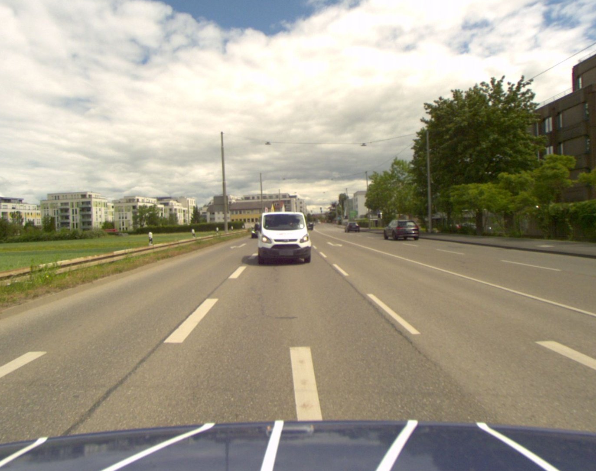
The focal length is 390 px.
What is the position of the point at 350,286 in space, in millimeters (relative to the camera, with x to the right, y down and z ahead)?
(1263, 1284, 10034)

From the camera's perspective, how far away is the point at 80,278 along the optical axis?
10031 mm

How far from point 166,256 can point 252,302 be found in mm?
9804

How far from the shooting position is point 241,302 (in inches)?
327

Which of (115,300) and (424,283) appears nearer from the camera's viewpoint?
(115,300)

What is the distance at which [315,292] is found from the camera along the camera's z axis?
9.39m

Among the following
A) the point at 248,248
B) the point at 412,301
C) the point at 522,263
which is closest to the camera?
the point at 412,301

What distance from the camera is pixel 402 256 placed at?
18.2 meters

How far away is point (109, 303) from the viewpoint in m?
8.30

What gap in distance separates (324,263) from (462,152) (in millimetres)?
28863

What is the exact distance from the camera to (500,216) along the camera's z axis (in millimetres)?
32974

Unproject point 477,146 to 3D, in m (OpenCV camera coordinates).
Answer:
(15.84, -7.93, 35.85)

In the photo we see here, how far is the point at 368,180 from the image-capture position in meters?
70.0

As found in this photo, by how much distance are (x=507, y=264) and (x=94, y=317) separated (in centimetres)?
1352

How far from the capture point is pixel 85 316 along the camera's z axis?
7232 millimetres

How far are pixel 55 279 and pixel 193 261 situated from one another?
802 centimetres

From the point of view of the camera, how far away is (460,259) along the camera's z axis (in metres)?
16.7

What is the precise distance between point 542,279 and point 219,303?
872 centimetres

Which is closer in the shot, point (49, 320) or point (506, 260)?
point (49, 320)

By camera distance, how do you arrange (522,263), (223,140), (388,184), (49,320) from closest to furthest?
(49,320)
(522,263)
(223,140)
(388,184)

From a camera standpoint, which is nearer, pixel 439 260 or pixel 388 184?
pixel 439 260

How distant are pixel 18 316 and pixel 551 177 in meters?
24.9

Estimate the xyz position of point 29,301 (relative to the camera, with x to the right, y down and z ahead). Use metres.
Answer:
(-5.35, 1.30, 7.60)
